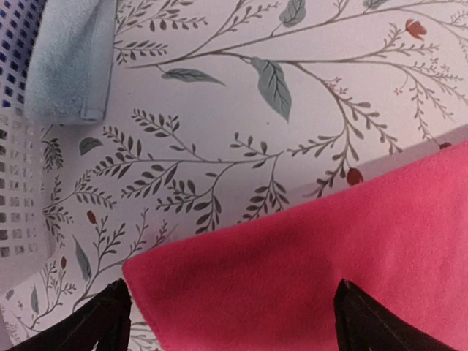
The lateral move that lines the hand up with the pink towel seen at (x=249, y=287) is 0.008 metres to the right.
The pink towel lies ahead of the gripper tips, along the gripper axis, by 0.012 metres.
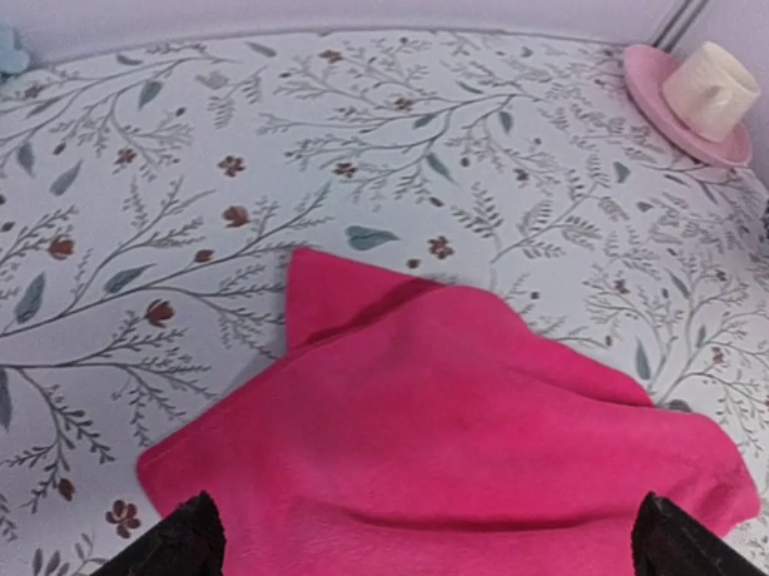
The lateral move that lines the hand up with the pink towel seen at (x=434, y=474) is 0.002 metres to the right.
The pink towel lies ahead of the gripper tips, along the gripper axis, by 0.100 metres.
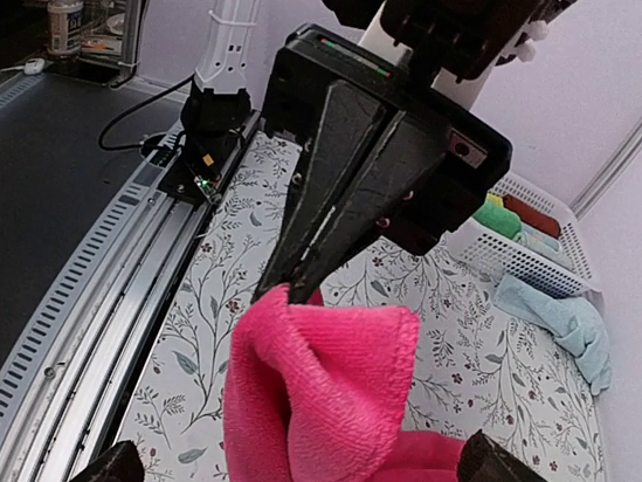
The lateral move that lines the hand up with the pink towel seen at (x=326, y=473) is 0.007 metres to the right.
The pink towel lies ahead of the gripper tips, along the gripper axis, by 0.005 metres.
